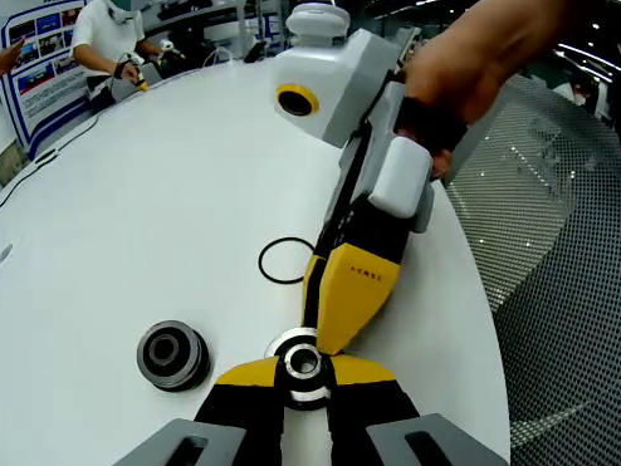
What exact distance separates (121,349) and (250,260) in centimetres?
11.8

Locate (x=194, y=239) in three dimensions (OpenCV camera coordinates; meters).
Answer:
(-0.098, 0.005, 0.211)

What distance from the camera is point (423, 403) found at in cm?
11.4

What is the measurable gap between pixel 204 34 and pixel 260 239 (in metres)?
3.074

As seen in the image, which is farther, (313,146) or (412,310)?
(313,146)

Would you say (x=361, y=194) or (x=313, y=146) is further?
(x=313, y=146)

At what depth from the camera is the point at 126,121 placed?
554 mm

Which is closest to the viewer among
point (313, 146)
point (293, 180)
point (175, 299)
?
point (175, 299)

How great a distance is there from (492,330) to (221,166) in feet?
1.031

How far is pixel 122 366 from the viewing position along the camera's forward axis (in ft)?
0.413

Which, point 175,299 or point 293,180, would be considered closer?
point 175,299

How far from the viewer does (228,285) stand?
0.176 metres

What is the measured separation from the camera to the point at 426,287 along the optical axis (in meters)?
0.171

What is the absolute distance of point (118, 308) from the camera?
0.158 m

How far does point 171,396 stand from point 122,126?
68.5 cm

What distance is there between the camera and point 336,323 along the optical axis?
0.341 feet

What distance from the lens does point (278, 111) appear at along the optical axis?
159 mm

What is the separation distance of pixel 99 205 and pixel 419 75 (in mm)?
361

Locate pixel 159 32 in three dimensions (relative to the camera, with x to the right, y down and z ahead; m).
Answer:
(-1.437, -1.967, 1.713)

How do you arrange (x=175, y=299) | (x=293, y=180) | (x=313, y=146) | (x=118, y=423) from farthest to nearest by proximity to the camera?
(x=313, y=146)
(x=293, y=180)
(x=175, y=299)
(x=118, y=423)

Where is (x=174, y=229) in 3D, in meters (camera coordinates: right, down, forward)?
(-0.124, -0.004, 0.221)

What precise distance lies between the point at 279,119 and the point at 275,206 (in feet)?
0.770

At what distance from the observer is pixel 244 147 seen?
0.336 m
